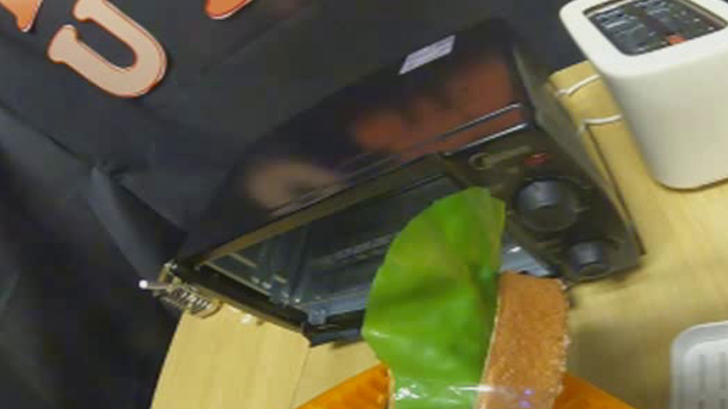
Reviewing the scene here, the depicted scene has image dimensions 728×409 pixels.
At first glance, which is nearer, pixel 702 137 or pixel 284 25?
pixel 702 137

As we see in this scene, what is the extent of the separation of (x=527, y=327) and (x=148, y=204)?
1335 mm

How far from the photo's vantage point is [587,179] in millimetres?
209

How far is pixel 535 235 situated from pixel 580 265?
40 millimetres

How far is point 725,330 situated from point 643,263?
9.0 centimetres

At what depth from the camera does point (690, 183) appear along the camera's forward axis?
0.277 meters

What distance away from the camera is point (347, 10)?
0.718 metres

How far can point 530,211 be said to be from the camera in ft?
0.709

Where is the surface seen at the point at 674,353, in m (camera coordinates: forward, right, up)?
(0.214, 0.180, -0.105)

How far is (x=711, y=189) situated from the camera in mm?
274

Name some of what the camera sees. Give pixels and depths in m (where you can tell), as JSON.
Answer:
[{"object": "white toaster", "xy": [683, 90], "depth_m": 0.225}, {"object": "green lettuce leaf", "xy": [436, 313]}, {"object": "toaster oven", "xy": [403, 201]}, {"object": "brown bread slice", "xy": [517, 383], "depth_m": 0.084}]

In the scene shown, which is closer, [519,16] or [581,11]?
[581,11]

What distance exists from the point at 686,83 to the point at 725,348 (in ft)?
0.621

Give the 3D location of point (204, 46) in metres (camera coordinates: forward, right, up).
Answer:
(0.819, -0.328, 0.348)

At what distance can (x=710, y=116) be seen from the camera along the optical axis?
0.233 metres

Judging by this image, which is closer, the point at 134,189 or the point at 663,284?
the point at 663,284

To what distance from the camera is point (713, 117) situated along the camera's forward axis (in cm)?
23.2

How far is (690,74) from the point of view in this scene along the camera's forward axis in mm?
215
